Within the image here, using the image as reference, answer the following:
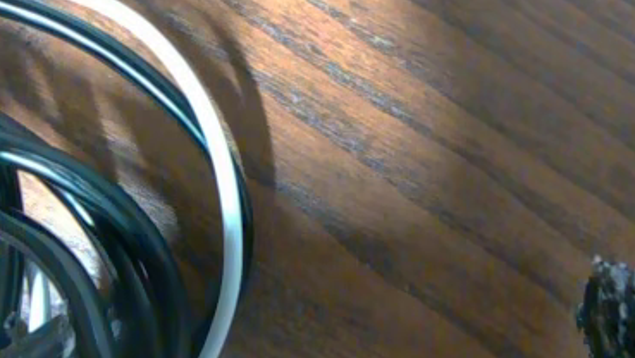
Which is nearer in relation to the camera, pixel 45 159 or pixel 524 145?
pixel 45 159

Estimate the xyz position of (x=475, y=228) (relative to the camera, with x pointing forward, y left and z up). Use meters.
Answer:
(0.107, -0.031, -0.009)

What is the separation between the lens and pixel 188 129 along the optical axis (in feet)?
0.345

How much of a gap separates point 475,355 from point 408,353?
13 mm

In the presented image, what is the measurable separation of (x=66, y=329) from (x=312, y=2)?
0.072 metres

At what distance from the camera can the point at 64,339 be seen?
3.46 inches

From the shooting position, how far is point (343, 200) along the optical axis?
0.107 meters

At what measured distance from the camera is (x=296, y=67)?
0.358 feet

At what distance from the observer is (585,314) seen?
0.333ft

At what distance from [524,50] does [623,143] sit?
2.8cm

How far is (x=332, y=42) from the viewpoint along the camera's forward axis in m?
0.110

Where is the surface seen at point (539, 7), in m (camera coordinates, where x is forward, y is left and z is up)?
(0.111, -0.047, 0.036)

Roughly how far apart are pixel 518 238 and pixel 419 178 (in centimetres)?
2.3

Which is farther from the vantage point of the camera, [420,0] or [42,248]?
[420,0]

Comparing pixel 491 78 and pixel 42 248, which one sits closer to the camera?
pixel 42 248

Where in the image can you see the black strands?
[66,253]

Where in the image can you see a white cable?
(231, 209)

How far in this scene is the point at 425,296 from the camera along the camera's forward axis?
0.106 meters

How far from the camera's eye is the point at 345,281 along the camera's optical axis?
0.106 m
